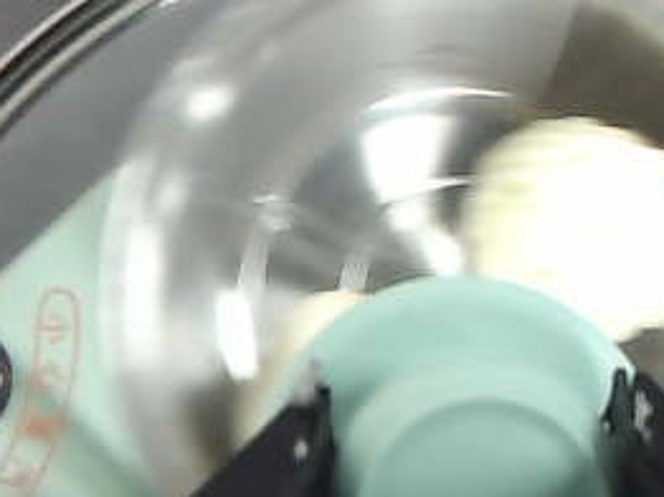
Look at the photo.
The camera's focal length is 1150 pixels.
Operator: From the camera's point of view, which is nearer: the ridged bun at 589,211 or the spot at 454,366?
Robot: spot at 454,366
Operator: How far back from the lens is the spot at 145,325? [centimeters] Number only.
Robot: 17.2
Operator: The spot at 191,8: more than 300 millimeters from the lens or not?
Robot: nope
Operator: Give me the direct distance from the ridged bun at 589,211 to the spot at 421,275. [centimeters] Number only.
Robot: 3.5
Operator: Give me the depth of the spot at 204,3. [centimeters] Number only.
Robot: 16.4
